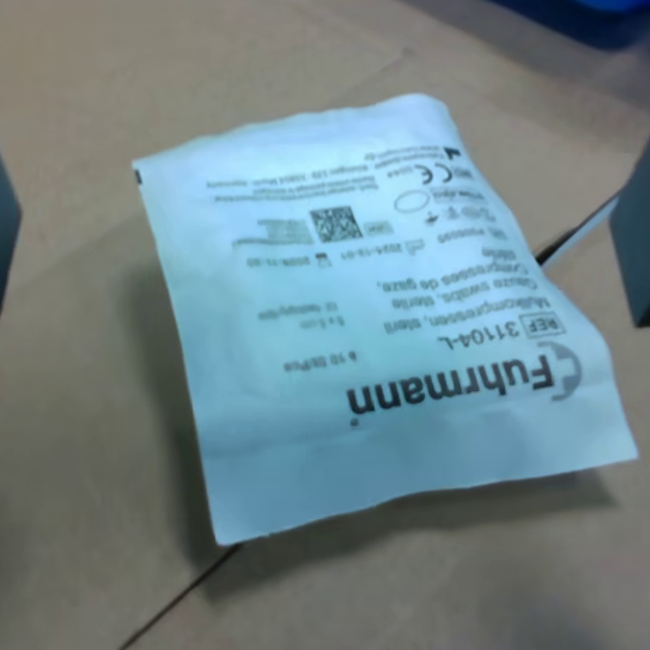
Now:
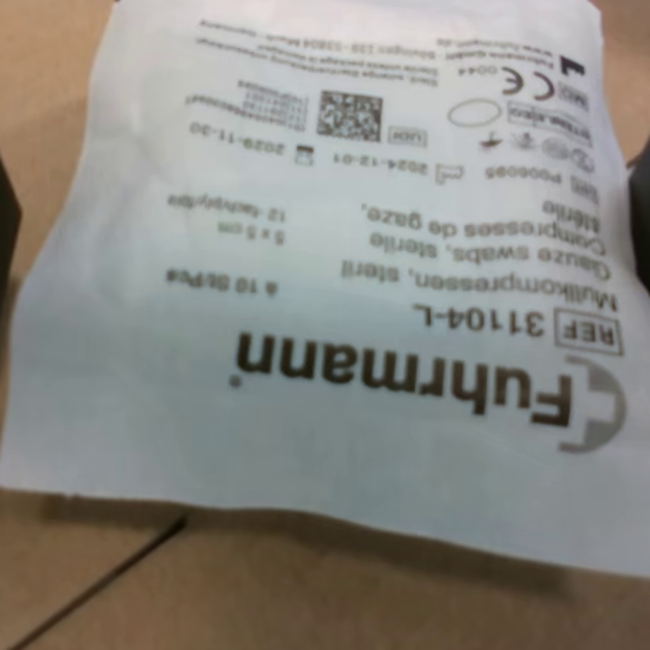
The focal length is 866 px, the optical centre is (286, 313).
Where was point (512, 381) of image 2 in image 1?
[514, 368]
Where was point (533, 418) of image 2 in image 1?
[534, 387]
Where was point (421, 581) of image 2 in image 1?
[463, 506]
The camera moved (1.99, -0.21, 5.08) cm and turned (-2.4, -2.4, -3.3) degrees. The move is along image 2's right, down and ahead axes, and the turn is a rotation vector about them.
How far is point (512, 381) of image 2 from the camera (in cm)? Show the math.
Match in image 1: (514, 368)
Lens distortion: small
Without the rotation = (514, 368) rotated by (2.4, 2.4, 3.3) degrees = (550, 346)
Disparity in x = 550 - 512 = 38 px
Pixels from centre = 550 - 286 = 264 px
Depth = (focal length * move right - pixels from centre * move ahead) / disparity = (866 * 1.99 - 264 * 5.08) / 38 = (1723.34 - 1341.12) / 38 = 382.22 / 38 = 10.1 cm
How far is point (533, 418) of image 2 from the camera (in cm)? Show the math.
Match in image 1: (534, 387)
Lens distortion: small
Without the rotation = (534, 387) rotated by (2.4, 2.4, 3.3) degrees = (569, 367)
Disparity in y = 367 - 418 = -51 px
Pixels from centre = 367 - 313 = 54 px
Depth = (focal length * move down - pixels from centre * move ahead) / disparity = (866 * (-0.21) - 54 * 5.08) / (-51) = (-181.86 - 274.32) / (-51) = -456.18 / (-51) = 8.9 cm
